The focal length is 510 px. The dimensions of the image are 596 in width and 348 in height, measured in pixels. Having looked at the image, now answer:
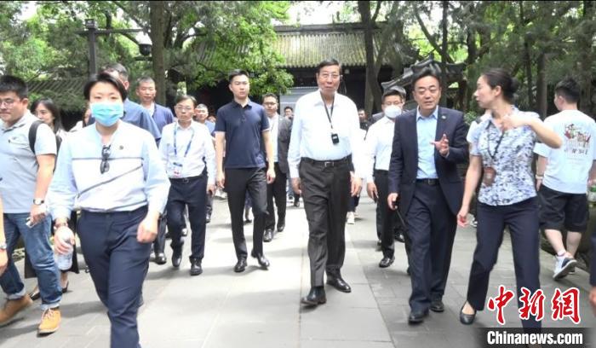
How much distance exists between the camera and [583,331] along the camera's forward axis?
358 centimetres

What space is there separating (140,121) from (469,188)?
2.73 metres

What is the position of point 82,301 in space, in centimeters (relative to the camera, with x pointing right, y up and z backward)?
(-189, -112, -444)

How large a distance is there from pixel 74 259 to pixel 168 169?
125 centimetres

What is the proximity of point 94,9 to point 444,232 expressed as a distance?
9.42 feet

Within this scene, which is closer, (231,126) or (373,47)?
(373,47)

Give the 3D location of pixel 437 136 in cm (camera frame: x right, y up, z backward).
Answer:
(106, 28, -384)

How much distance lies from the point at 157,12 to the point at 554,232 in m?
4.10

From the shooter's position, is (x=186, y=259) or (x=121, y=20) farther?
(x=186, y=259)

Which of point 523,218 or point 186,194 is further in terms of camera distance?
point 186,194

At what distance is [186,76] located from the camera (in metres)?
3.38

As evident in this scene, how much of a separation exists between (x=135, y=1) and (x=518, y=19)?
1.86m

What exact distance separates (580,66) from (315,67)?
2139mm

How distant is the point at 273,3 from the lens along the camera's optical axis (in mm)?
2436

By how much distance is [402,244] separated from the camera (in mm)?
6555

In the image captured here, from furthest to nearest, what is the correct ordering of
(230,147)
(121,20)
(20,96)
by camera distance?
1. (230,147)
2. (20,96)
3. (121,20)

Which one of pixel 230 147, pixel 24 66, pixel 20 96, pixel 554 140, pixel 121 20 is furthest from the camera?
pixel 24 66

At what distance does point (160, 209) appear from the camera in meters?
2.84

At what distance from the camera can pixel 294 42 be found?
14.0ft

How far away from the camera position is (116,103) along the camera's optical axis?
9.46 feet

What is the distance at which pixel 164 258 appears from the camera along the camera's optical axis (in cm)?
567

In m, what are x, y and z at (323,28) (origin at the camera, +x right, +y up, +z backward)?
(0.15, 0.82, -2.86)

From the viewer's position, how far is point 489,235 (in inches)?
137
